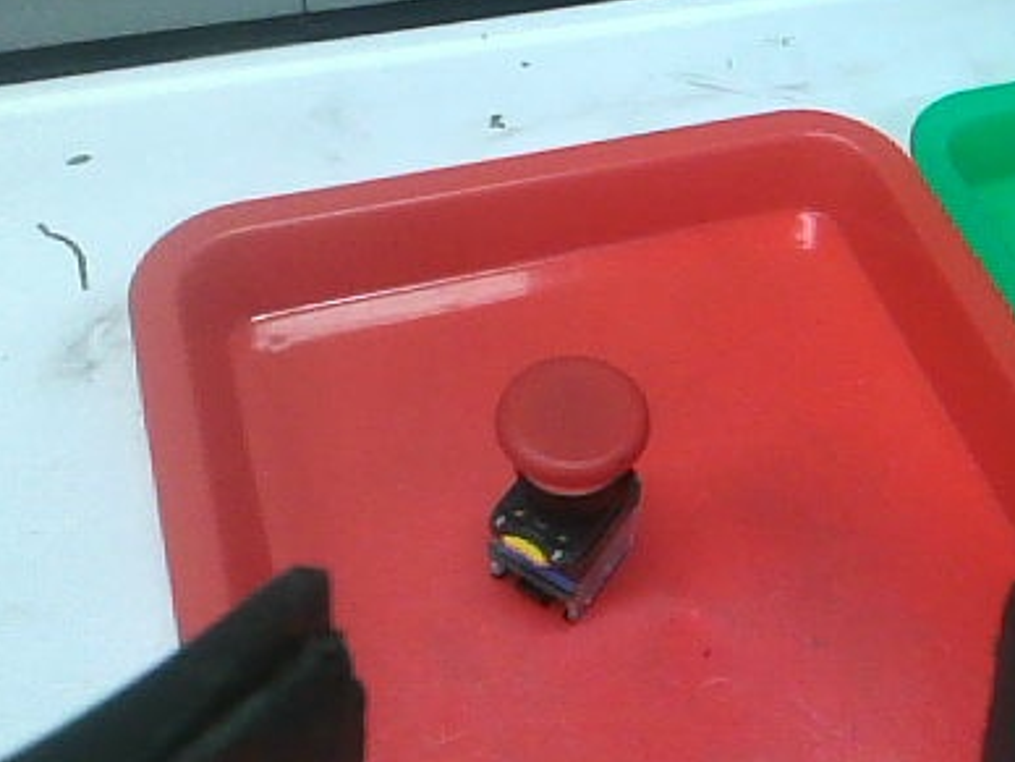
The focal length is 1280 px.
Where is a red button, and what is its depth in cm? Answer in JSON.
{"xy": [571, 417], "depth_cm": 31.5}
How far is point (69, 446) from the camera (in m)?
0.383
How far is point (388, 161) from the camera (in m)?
0.471
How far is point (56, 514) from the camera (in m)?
0.369
